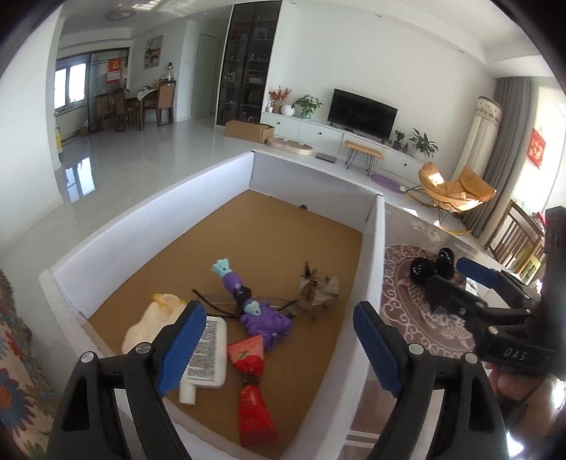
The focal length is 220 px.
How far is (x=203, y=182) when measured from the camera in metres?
0.330

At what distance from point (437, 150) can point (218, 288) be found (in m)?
3.106

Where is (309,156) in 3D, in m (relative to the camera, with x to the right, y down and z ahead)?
(0.392, -1.088, 2.467)

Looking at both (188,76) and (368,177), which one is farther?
(188,76)

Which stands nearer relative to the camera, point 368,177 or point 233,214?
point 233,214

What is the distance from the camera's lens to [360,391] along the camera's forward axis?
0.394ft

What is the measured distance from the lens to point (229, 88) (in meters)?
2.599

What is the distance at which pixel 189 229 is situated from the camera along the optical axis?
0.346 meters

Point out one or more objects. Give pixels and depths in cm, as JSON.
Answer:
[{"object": "white plastic bottle", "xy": [209, 348], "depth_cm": 20.0}, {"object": "striped fabric bow", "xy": [318, 289], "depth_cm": 25.4}, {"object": "red foil packet", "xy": [253, 412], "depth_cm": 15.8}, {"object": "brown cork floor", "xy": [318, 242], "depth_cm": 38.3}]

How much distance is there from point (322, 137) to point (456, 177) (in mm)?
1847

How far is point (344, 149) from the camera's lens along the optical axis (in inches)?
97.87

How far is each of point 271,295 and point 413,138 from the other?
2932 millimetres

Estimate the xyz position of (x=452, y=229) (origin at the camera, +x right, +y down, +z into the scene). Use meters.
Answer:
(1.919, -0.187, 1.823)

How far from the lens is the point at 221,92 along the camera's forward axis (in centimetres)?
266.5

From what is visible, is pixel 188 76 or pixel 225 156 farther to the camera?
pixel 188 76

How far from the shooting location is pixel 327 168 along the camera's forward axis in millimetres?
2220

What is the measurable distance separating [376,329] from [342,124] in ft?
9.829

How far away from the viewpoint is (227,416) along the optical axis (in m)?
0.160
